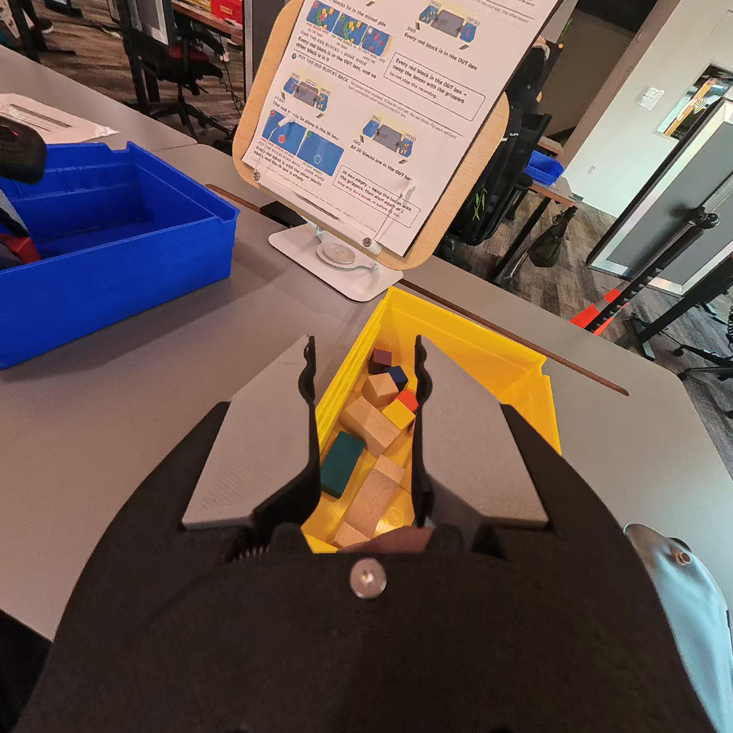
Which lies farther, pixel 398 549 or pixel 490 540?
pixel 398 549

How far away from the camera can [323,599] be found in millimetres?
47

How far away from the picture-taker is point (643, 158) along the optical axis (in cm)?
481.1

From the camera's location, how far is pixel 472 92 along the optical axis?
359 mm

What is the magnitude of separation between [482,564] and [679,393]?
0.836m

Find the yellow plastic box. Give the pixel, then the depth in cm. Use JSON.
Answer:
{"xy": [496, 357], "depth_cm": 39.4}

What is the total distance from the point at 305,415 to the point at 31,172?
349 millimetres

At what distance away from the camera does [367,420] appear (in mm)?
331

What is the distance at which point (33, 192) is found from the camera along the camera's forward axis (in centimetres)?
37.6

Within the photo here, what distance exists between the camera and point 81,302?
30.5cm

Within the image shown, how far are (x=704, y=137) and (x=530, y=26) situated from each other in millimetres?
466

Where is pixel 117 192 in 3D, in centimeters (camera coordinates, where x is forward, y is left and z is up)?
(44.6, 36.1, 25.1)

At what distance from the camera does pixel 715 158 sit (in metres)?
0.562

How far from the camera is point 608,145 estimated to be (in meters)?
4.898

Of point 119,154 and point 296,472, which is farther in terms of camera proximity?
point 119,154

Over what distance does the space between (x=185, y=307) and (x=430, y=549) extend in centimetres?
43.7

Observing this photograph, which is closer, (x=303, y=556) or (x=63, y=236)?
(x=303, y=556)

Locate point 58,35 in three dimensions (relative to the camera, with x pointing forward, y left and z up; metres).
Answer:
(3.318, 3.322, 3.569)
